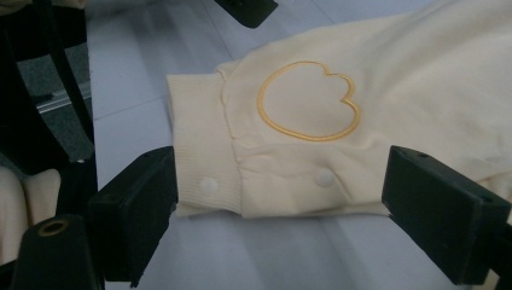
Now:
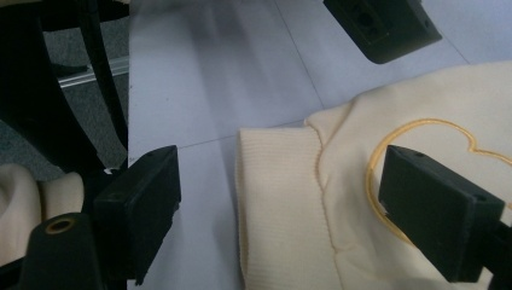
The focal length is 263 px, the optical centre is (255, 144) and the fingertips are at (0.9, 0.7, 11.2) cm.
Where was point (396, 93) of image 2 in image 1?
[275, 45]
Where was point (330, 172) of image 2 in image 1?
[228, 95]
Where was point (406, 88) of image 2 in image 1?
[281, 42]
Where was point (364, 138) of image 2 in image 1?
[255, 76]
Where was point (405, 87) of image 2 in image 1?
[281, 41]
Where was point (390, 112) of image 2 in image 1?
[270, 58]
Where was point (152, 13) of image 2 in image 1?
[104, 17]
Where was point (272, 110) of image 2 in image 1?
[194, 71]
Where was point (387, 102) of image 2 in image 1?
[269, 54]
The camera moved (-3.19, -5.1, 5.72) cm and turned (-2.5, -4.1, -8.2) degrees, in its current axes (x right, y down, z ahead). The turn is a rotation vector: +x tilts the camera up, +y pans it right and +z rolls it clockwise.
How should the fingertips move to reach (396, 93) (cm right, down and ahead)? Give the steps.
Match in image 1: (275, 45)
Lens distortion: small
Without the rotation = (275, 45) rotated by (2.5, 4.1, 8.2) degrees = (310, 36)
Disparity in x = 310 - 396 = -86 px
Pixels from centre = 310 - 255 = 55 px
Depth = (focal length * move right - pixels from centre * move ahead) / disparity = (263 * (-3.19) - 55 * 5.72) / (-86) = (-838.97 - 314.6) / (-86) = -1153.57 / (-86) = 13.4 cm
Right of the camera = (x - centre x) * depth / focal length = (396 - 255) * 13.4 / 263 = 7.2 cm
Down from the camera = (y - centre y) * depth / focal length = (93 - 144) * 13.4 / 263 = -2.6 cm
From the fingertips = (right, down, depth) - fingertips = (7.2, -2.6, 13.4) - (0.9, 0.7, 11.2) = (6.3, -3.3, 2.2) cm
Between the fingers? no
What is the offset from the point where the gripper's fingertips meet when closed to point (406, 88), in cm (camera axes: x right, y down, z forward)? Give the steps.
Match in image 1: (281, 42)
Lens distortion: small
Without the rotation = (281, 42) rotated by (2.5, 4.1, 8.2) degrees = (316, 34)
Disparity in x = 316 - 406 = -90 px
Pixels from centre = 316 - 255 = 61 px
Depth = (focal length * move right - pixels from centre * move ahead) / disparity = (263 * (-3.19) - 61 * 5.72) / (-90) = (-838.97 - 348.92) / (-90) = -1187.89 / (-90) = 13.2 cm
Right of the camera = (x - centre x) * depth / focal length = (406 - 255) * 13.2 / 263 = 7.6 cm
Down from the camera = (y - centre y) * depth / focal length = (88 - 144) * 13.2 / 263 = -2.8 cm
From the fingertips = (right, down, depth) - fingertips = (7.6, -2.8, 13.2) - (0.9, 0.7, 11.2) = (6.7, -3.5, 2.0) cm
Between the fingers? no
